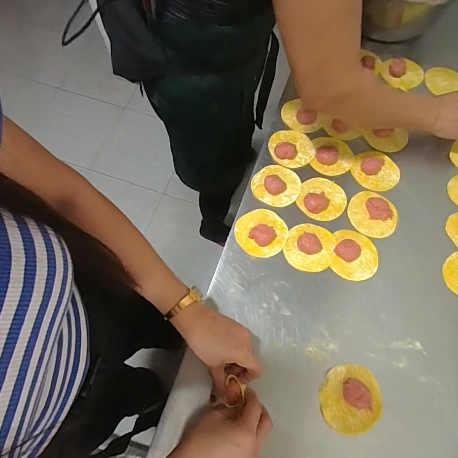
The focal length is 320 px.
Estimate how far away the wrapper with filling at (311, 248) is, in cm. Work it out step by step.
Opposite edges: (283, 247), (333, 247)
Real size ≈ 8.2 cm
Size in the image = 333 - 283 = 50 px
Depth = focal length · real size / size in the image = 320 · 8.2 / 50 = 52.5 cm
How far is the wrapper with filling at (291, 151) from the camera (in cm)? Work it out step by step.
Opposite edges: (268, 149), (314, 149)
Real size ≈ 8.7 cm
Size in the image = 314 - 268 = 46 px
Depth = focal length · real size / size in the image = 320 · 8.7 / 46 = 60.5 cm
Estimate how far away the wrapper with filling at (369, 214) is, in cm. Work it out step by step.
Opposite edges: (346, 214), (397, 214)
Real size ≈ 8.7 cm
Size in the image = 397 - 346 = 51 px
Depth = focal length · real size / size in the image = 320 · 8.7 / 51 = 54.6 cm
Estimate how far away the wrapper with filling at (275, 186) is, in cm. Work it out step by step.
Opposite edges: (249, 185), (301, 185)
Real size ≈ 9.1 cm
Size in the image = 301 - 249 = 52 px
Depth = focal length · real size / size in the image = 320 · 9.1 / 52 = 56.0 cm
